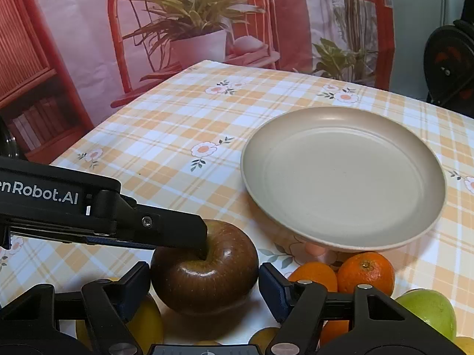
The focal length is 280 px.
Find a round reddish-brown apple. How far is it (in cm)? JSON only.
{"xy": [193, 285], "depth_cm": 12.5}
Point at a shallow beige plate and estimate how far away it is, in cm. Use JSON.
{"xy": [347, 179], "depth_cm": 23.1}
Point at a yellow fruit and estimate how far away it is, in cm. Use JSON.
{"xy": [263, 337], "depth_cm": 13.9}
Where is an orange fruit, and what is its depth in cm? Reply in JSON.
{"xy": [370, 267], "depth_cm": 14.3}
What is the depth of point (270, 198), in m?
0.23
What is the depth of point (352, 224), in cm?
19.8
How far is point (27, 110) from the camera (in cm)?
54.1
